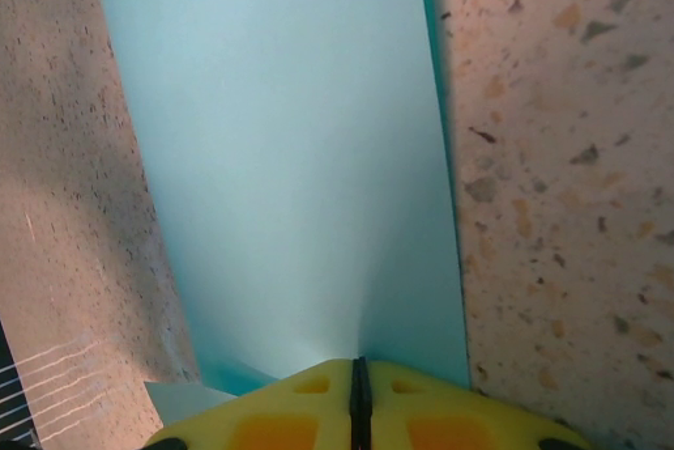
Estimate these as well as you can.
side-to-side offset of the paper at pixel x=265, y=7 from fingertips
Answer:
1.7 centimetres to the left
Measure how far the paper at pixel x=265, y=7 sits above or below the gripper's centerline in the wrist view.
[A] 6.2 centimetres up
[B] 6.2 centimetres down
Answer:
A
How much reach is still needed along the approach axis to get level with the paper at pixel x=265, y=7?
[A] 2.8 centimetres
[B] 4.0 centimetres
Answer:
A
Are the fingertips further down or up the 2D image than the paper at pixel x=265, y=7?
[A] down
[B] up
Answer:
A
